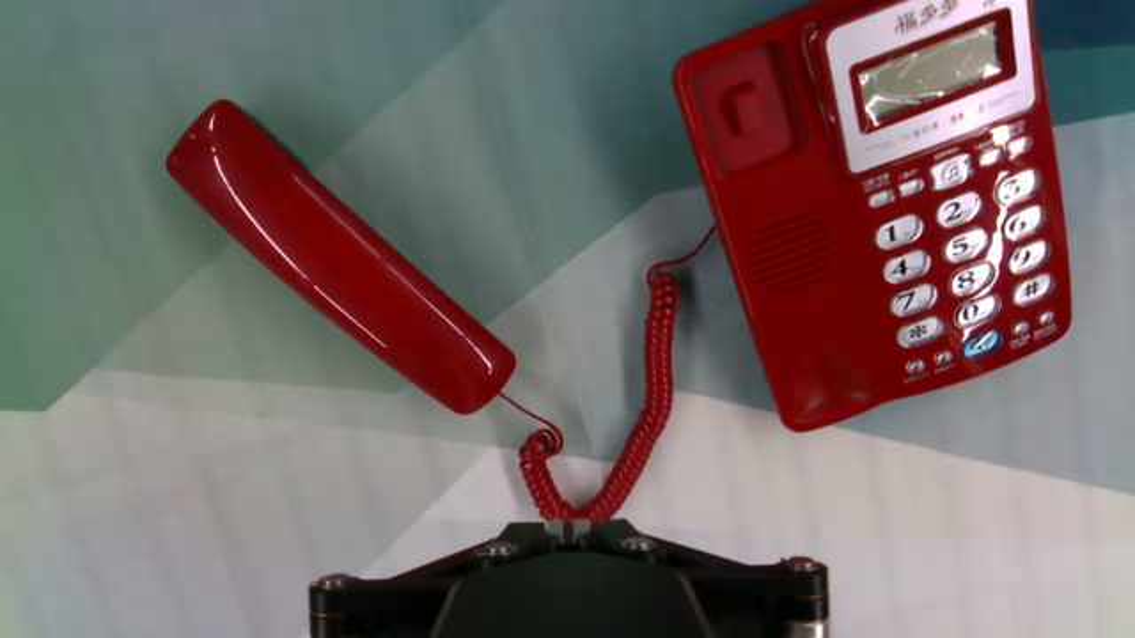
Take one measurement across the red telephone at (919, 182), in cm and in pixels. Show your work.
True size ≈ 16.1 cm
Opposite edges: (723, 244), (1053, 141)
Size in the image = sqrt((1053 - 723)^2 + (244 - 141)^2) = 346 px
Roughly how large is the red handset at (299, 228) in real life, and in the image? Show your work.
True size ≈ 19.5 cm
Opposite edges: (188, 129), (490, 400)
Size in the image = sqrt((490 - 188)^2 + (400 - 129)^2) = 406 px
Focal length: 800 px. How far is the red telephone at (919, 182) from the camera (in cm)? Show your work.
Depth = focal length * true size / size in the image = 800 * 16.1 / 346 = 37.2 cm
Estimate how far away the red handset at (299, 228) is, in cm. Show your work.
Depth = focal length * true size / size in the image = 800 * 19.5 / 406 = 38.4 cm
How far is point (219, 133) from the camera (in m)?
0.380
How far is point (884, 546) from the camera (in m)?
0.465
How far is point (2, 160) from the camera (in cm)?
40.6
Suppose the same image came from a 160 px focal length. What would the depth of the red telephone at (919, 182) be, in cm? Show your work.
Depth = focal length * true size / size in the image = 160 * 16.1 / 346 = 7.4 cm
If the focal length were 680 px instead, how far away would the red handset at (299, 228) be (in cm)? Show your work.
Depth = focal length * true size / size in the image = 680 * 19.5 / 406 = 32.7 cm
